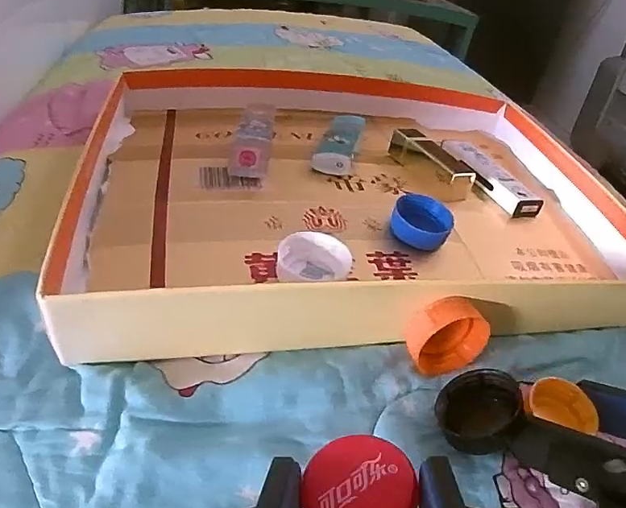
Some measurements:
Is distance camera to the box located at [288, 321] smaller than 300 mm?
yes
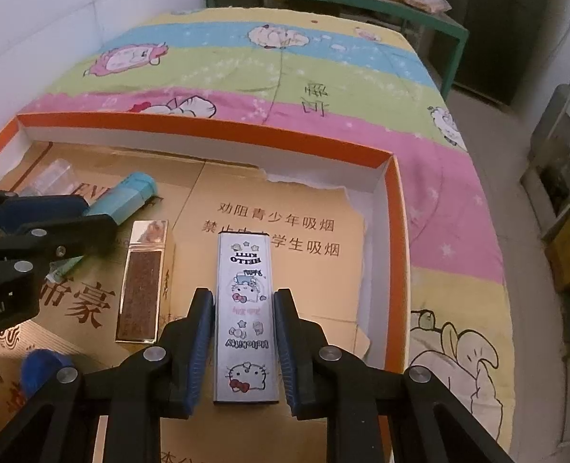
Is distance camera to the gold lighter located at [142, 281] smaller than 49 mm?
no
